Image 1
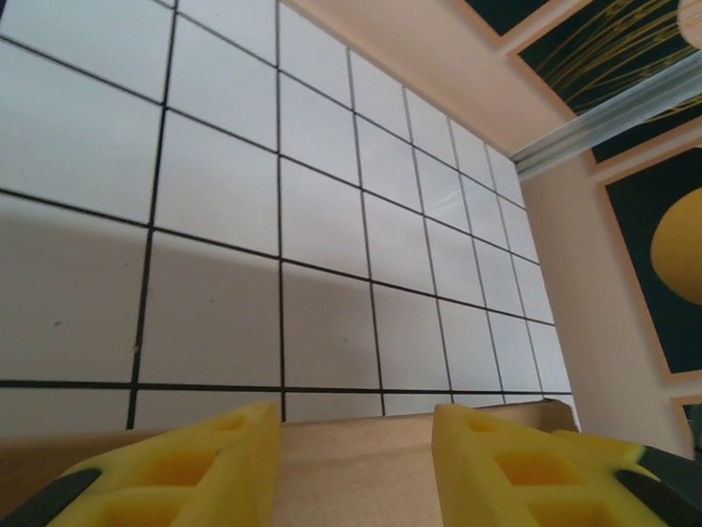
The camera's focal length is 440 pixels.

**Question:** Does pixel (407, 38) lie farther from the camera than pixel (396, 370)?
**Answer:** Yes.

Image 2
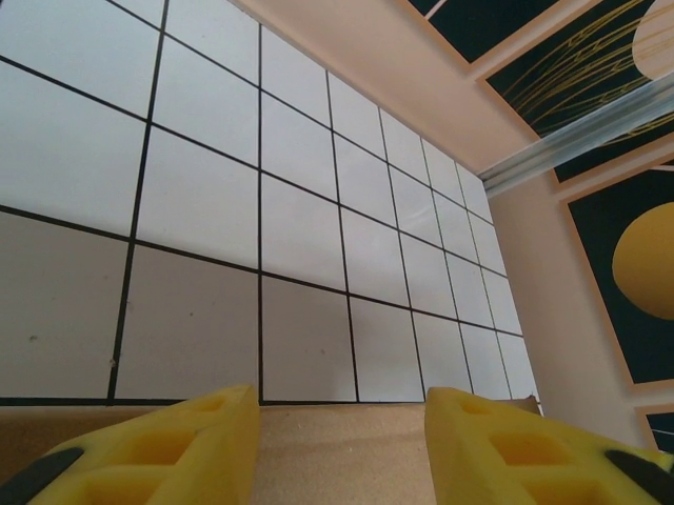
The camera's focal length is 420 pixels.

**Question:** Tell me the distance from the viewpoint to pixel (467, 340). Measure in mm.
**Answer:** Around 527 millimetres.

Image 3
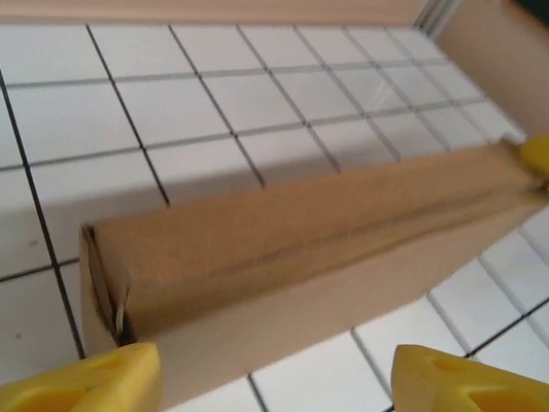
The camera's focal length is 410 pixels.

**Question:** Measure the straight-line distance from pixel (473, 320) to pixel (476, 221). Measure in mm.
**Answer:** Around 212 millimetres.

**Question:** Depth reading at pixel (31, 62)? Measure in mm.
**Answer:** Around 409 millimetres.

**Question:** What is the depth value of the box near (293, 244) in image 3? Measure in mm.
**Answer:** Around 156 millimetres.

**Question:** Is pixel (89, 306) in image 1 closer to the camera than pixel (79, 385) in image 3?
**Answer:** No.

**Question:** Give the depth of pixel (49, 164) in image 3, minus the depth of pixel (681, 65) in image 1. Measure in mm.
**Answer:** -291 millimetres.

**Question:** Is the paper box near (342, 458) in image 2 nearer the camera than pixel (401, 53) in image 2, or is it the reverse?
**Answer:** The paper box near (342, 458) in image 2.

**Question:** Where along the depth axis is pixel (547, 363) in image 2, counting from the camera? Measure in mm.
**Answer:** Around 678 millimetres.

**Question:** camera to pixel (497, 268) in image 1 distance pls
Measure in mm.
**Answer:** Around 590 millimetres.

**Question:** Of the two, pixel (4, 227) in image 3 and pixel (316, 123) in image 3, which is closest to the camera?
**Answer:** Pixel (4, 227) in image 3.

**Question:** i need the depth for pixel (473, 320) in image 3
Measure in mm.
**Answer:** Around 393 millimetres.

